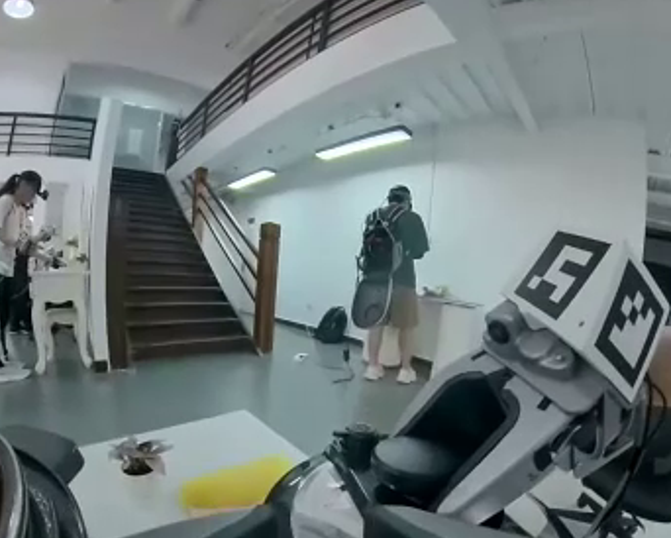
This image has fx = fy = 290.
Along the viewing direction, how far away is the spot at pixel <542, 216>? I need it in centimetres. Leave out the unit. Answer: 239.0
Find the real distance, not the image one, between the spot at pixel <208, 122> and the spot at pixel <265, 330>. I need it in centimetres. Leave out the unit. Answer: 346.3
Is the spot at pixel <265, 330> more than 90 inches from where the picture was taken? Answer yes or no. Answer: Yes.
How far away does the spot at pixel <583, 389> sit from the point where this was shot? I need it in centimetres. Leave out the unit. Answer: 12.4
